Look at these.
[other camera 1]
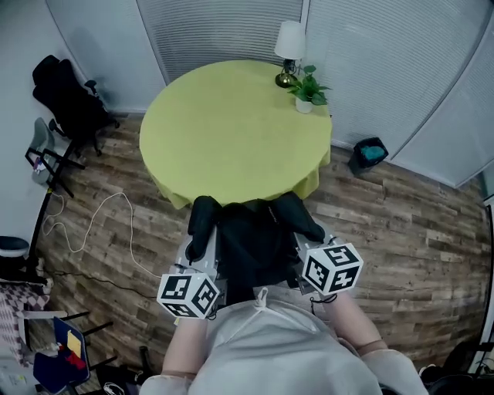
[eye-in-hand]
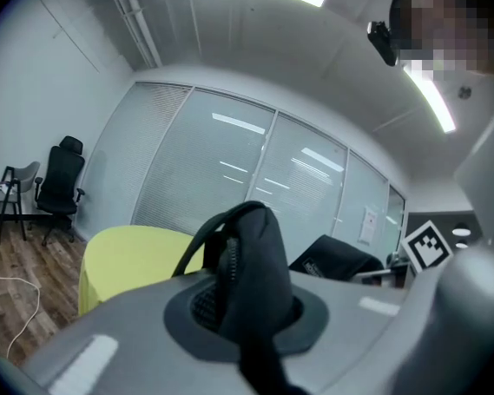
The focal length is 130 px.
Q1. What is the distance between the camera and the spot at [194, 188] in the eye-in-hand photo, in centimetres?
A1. 122

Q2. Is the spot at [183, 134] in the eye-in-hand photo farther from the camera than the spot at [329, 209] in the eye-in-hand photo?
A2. no

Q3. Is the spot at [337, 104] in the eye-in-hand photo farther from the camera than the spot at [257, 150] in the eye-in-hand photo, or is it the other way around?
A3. spot at [337, 104] in the eye-in-hand photo

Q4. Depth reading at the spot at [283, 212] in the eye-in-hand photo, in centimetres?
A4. 134

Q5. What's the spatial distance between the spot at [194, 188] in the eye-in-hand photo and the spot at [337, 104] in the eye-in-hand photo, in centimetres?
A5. 243

